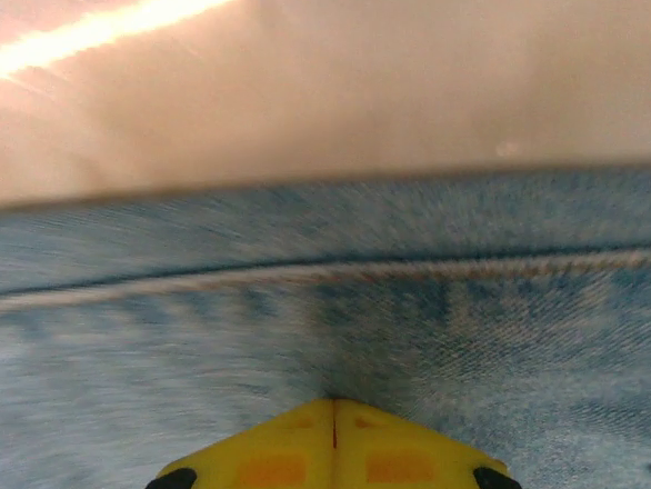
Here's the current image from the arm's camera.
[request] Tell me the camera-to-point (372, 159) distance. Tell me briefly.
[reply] 6.4 cm, roughly.
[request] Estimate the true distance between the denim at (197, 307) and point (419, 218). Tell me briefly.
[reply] Just about 4.4 cm.
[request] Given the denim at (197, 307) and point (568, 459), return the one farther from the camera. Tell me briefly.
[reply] I think point (568, 459).
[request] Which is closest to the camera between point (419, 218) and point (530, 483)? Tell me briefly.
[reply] point (419, 218)
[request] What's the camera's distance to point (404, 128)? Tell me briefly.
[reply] 6.1 cm from the camera.
